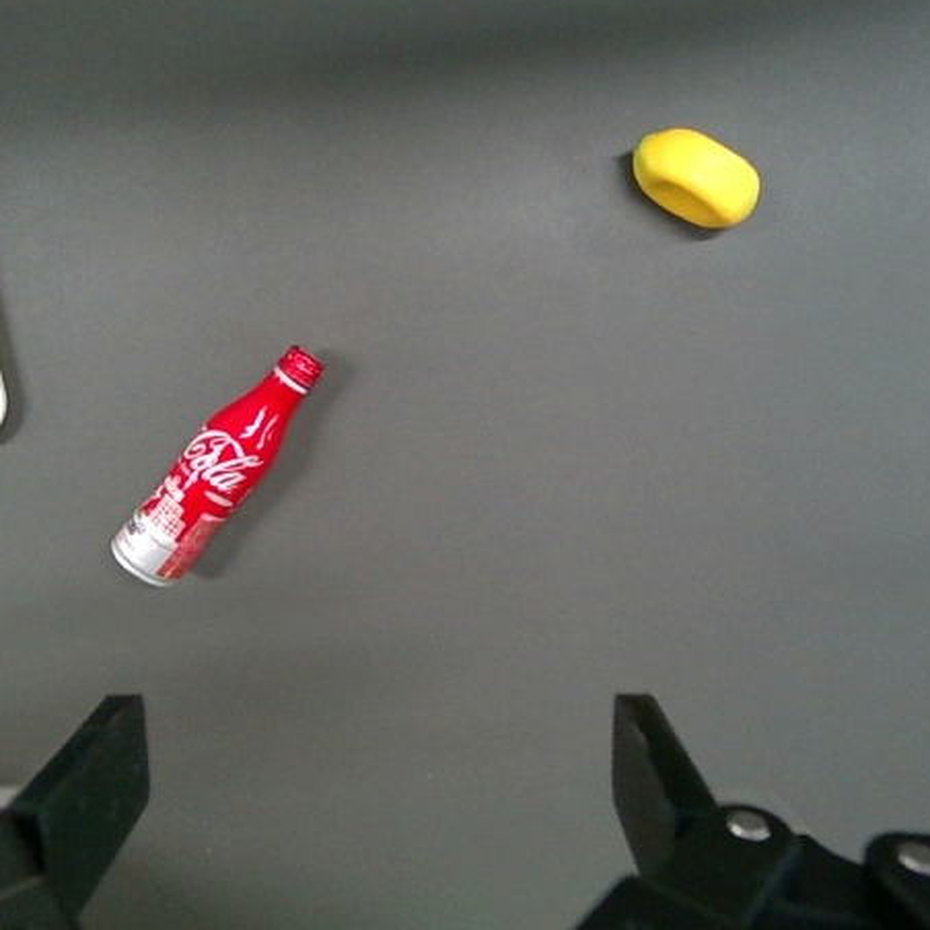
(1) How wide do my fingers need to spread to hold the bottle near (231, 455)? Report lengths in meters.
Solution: 0.049 m.
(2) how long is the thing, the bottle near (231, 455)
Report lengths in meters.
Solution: 0.187 m.
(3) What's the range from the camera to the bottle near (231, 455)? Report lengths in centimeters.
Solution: 51.3 cm.
